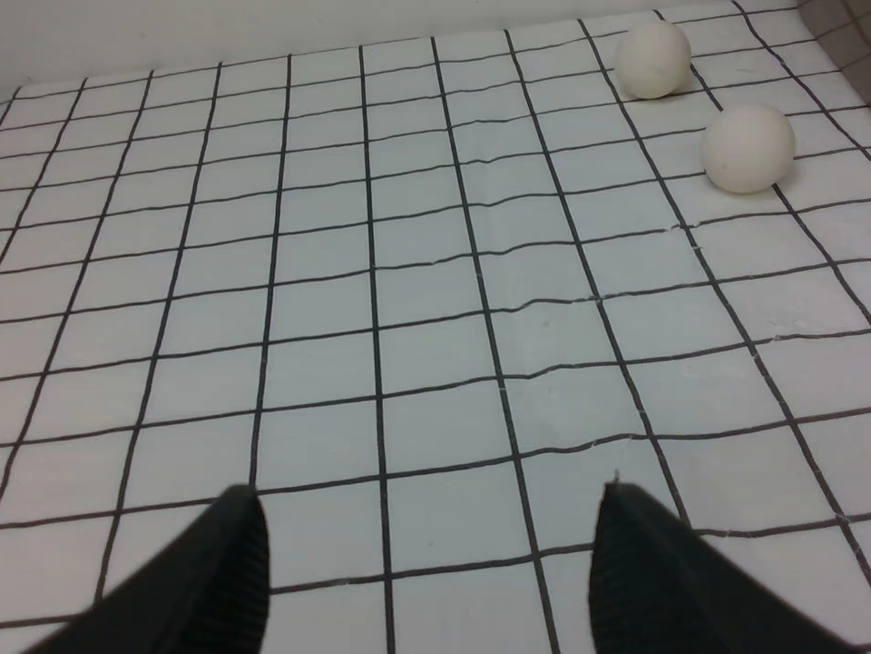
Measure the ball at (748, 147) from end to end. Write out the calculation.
Actual size ~ 3.9 cm
Edges: (748, 104), (748, 193)
Size in the image = 193 - 104 = 89 px
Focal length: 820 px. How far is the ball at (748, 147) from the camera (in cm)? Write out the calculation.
Depth = focal length * actual size / size in the image = 820 * 3.9 / 89 = 35.9 cm
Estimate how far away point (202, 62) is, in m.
0.56
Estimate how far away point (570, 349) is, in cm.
32.8
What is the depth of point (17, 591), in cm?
28.0
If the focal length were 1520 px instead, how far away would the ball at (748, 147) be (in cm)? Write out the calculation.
Depth = focal length * actual size / size in the image = 1520 * 3.9 / 89 = 66.6 cm
